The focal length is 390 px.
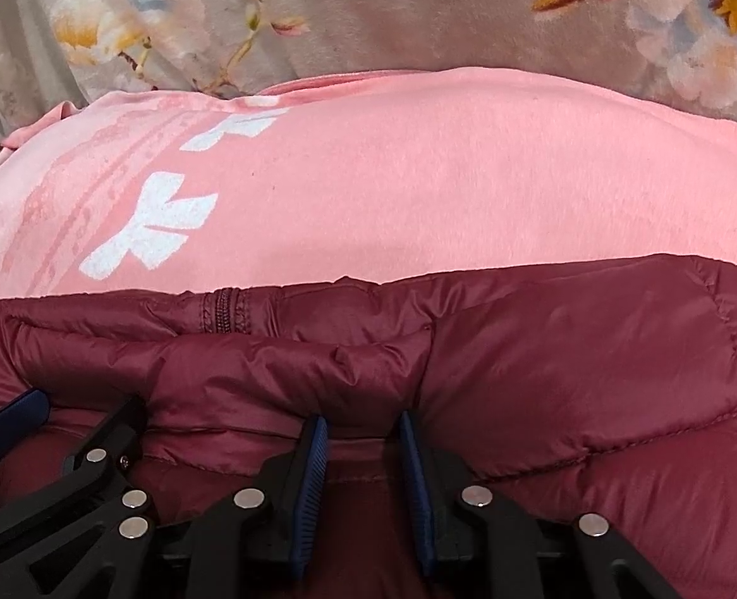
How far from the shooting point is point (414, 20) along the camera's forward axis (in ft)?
0.959

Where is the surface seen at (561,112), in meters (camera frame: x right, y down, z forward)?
(0.141, -0.139, 0.238)

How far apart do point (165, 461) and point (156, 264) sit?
158 mm

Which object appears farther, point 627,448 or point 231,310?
point 231,310

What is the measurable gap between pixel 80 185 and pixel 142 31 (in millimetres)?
228

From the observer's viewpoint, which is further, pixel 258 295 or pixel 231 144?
pixel 231 144

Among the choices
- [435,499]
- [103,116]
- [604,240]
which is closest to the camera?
[435,499]

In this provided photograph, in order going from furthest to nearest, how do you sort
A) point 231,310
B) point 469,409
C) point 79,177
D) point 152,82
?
point 152,82, point 79,177, point 231,310, point 469,409

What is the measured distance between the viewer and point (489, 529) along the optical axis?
6.4cm

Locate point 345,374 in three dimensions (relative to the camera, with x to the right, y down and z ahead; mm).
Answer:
(-7, 23, 117)

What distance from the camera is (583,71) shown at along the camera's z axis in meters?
0.290

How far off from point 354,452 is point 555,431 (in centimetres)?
6.3

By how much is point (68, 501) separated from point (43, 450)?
6.9 cm

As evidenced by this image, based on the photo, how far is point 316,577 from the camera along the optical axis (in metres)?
0.077

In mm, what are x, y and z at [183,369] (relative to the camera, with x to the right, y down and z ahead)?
(-65, 24, 125)

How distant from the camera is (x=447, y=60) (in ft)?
1.078

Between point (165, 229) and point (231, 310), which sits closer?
point (231, 310)

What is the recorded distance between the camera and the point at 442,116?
26.2 cm

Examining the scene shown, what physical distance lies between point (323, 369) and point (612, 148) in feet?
0.771

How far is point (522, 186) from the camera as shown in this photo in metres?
0.210

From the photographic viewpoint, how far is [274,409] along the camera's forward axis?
0.121 metres

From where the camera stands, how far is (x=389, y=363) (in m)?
0.119

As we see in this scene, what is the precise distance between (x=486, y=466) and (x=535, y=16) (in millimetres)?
356
